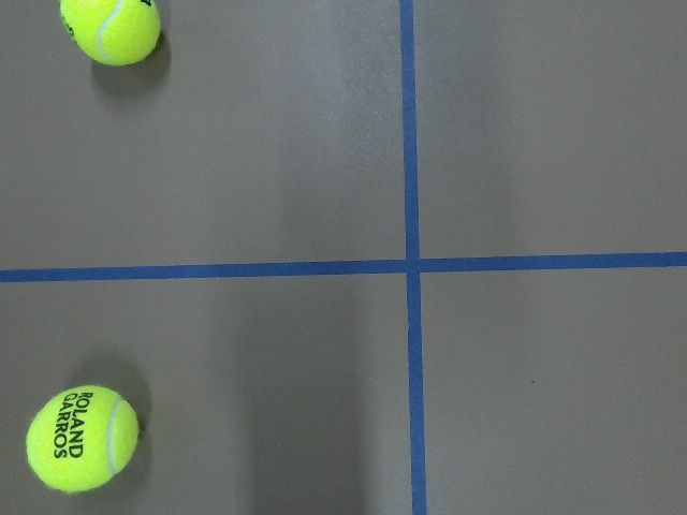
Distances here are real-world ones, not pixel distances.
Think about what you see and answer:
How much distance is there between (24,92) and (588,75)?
1.487ft

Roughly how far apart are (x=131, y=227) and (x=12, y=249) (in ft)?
0.34

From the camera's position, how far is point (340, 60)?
1.276 ft

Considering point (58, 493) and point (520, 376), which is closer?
point (520, 376)

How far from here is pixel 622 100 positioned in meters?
0.36

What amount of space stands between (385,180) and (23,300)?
0.999ft

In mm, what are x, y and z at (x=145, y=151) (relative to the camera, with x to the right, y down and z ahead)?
(-159, -84, 398)

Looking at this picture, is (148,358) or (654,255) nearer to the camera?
(654,255)

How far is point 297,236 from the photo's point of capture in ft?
1.24

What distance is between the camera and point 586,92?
0.37 metres

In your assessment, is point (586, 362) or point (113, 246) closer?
point (586, 362)

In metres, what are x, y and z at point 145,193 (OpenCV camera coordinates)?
(-0.158, -0.049, 0.395)

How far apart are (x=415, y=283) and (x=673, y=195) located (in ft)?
0.64

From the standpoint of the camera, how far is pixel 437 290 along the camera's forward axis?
0.36m

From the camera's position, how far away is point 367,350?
366 millimetres

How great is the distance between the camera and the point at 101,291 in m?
0.39

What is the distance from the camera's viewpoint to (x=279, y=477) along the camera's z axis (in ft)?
1.19

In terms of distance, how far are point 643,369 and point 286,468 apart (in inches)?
10.40

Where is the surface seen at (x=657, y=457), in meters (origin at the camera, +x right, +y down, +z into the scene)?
(0.216, 0.139, 0.340)

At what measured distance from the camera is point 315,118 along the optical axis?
15.22 inches

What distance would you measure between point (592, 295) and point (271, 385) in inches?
9.54
